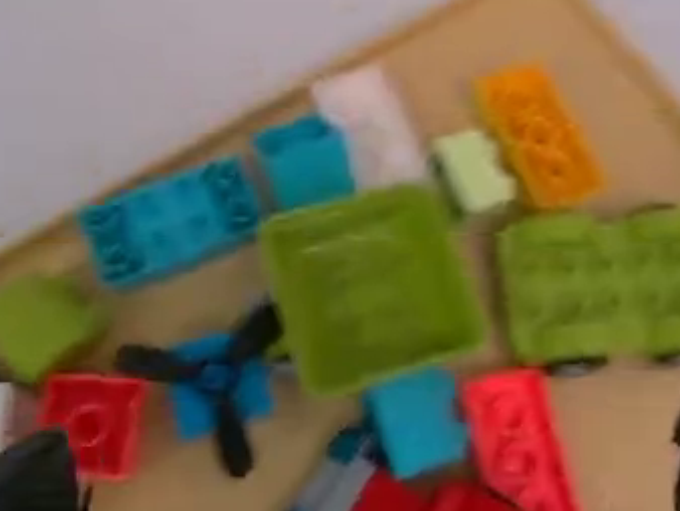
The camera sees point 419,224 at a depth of 29 cm.
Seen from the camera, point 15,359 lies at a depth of 27 cm.
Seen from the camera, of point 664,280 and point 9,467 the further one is point 664,280.
